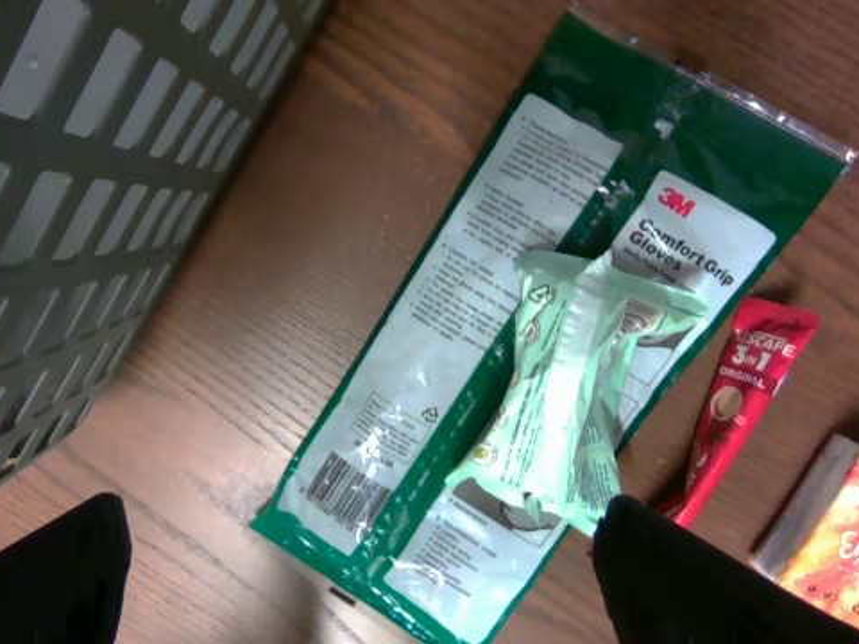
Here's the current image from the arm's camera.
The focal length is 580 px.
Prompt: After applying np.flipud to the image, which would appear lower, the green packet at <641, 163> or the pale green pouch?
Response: The green packet

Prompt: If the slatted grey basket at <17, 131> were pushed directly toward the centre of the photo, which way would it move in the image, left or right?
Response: Right

